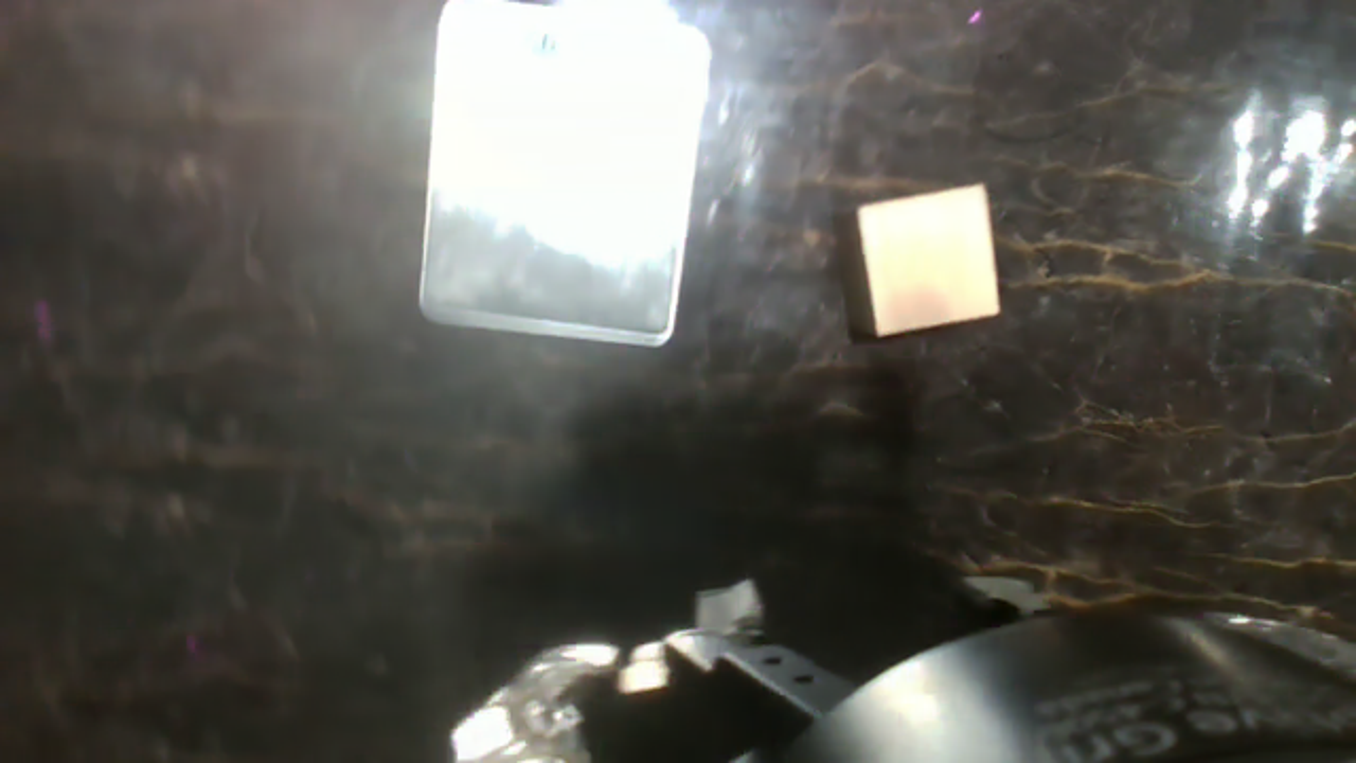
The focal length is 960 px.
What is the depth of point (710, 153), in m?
0.403
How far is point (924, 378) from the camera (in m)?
0.423
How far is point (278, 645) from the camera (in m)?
0.423
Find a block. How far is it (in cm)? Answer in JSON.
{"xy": [920, 268], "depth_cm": 36.6}
